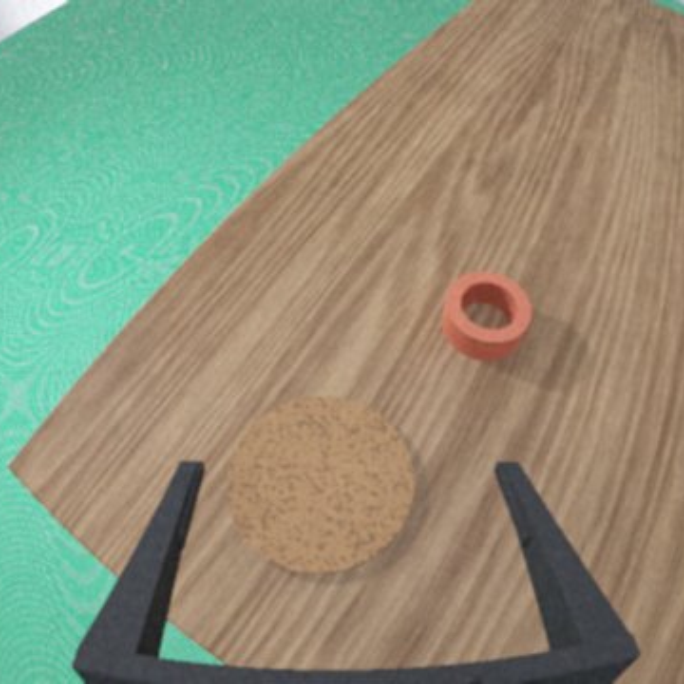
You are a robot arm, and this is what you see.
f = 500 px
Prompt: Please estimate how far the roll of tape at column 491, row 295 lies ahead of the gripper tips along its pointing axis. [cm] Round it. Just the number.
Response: 15

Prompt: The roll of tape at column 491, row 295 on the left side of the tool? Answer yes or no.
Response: No.

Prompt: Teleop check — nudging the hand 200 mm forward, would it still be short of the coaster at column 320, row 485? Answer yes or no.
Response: No.

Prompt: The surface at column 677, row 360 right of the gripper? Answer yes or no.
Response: Yes.

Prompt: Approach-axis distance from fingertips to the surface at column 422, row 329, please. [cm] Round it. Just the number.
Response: 14

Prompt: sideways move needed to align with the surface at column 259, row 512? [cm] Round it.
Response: left 4

